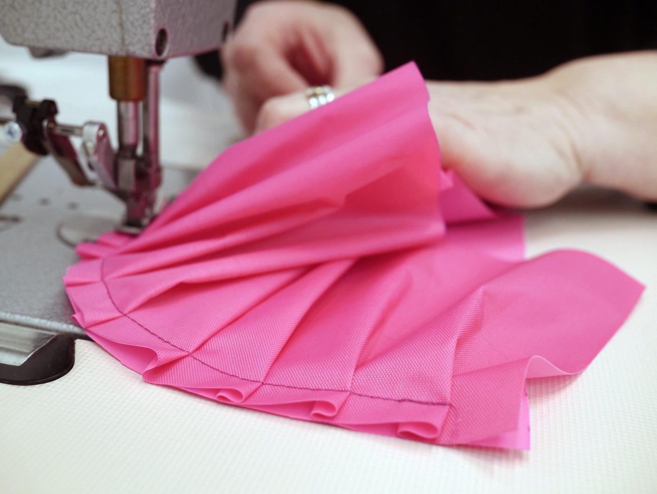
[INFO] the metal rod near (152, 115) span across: 0.6cm
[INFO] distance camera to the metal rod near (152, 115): 34.7cm
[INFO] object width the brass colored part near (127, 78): 1.4cm
